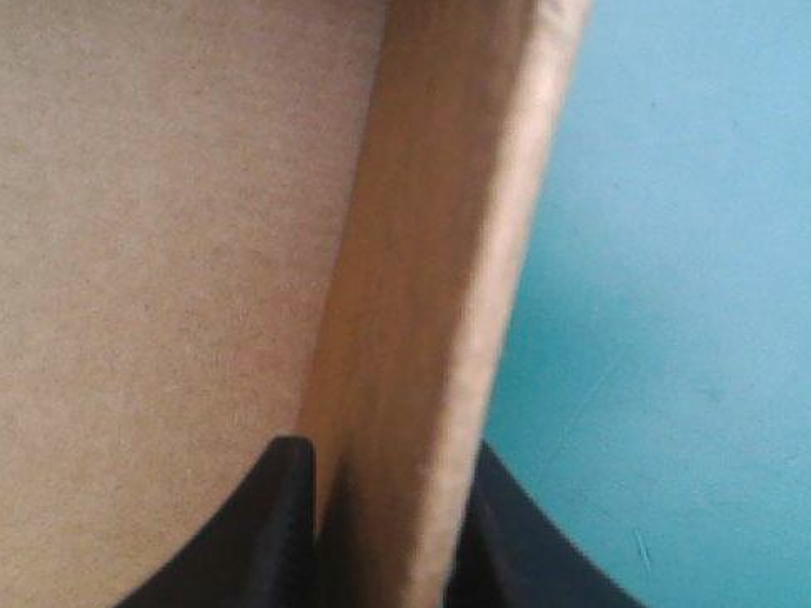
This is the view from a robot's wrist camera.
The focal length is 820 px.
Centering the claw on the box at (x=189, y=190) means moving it 0.038 m left and 0.032 m up.
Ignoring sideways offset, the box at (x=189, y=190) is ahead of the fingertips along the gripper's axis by 0.059 m.
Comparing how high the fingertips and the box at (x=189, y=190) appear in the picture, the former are lower.
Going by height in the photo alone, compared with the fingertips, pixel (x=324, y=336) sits higher.
